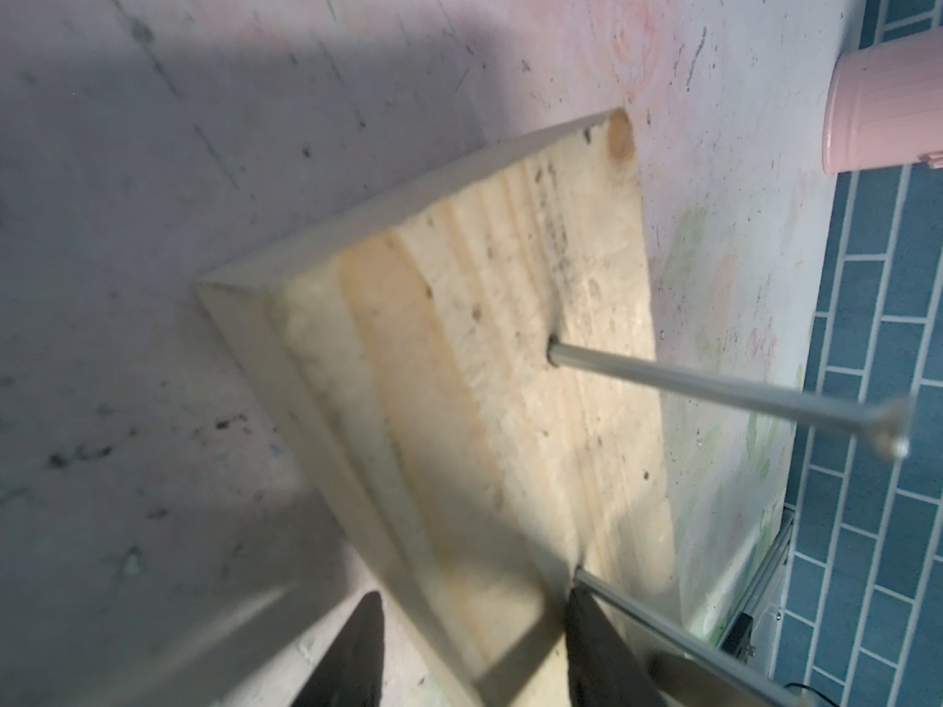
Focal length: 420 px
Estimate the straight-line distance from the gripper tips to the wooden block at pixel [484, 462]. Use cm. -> 4
